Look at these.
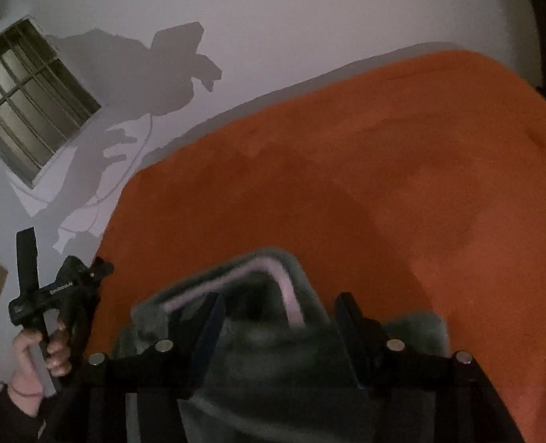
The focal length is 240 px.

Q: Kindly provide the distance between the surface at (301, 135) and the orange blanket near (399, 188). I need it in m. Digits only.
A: 0.252
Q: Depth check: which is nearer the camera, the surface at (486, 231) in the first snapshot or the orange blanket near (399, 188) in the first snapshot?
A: surface at (486, 231) in the first snapshot
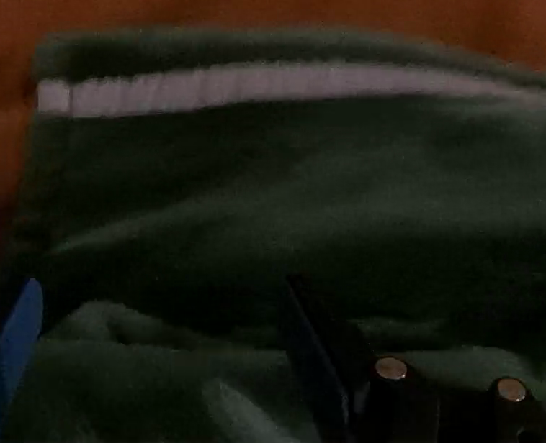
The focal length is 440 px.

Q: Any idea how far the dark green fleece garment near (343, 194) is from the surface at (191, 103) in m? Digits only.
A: 0.071
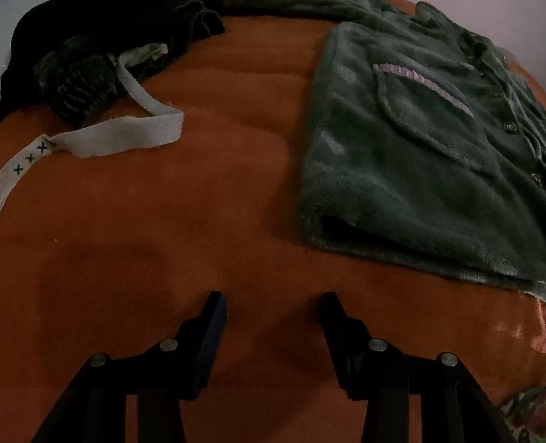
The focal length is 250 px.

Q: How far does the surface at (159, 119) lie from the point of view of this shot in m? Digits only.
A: 0.154
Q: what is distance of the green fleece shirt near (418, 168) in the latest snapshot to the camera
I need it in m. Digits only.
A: 0.154
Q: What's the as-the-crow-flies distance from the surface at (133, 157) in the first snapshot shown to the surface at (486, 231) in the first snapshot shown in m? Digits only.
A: 1.271
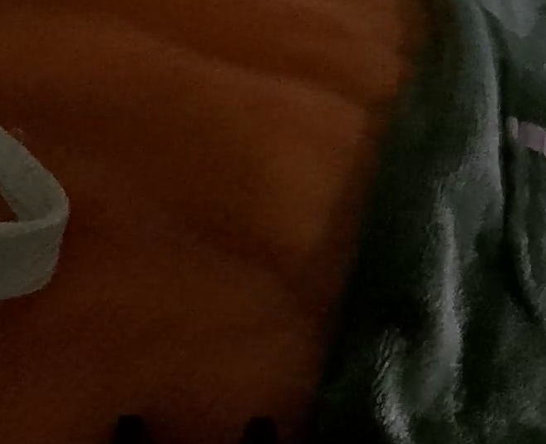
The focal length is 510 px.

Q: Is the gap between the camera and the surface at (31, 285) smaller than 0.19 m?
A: Yes.
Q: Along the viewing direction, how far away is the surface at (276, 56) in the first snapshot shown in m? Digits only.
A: 0.611
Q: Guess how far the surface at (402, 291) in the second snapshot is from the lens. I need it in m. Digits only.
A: 0.170
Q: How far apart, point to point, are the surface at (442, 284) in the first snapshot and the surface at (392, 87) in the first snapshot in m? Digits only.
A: 0.438
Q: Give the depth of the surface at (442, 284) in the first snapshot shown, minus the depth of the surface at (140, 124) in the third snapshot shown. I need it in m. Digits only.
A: 0.038
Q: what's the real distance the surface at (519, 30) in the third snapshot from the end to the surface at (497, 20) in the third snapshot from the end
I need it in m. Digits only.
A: 0.015
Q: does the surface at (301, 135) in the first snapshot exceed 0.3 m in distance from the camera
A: Yes.
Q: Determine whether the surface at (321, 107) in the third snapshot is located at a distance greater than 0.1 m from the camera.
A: Yes.
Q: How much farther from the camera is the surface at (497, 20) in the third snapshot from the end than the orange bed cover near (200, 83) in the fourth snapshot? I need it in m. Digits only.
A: 0.032
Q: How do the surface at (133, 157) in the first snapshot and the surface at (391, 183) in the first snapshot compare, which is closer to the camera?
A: surface at (391, 183) in the first snapshot
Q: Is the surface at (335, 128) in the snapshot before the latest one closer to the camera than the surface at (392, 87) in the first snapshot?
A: Yes.
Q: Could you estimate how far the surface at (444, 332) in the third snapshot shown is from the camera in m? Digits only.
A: 0.114
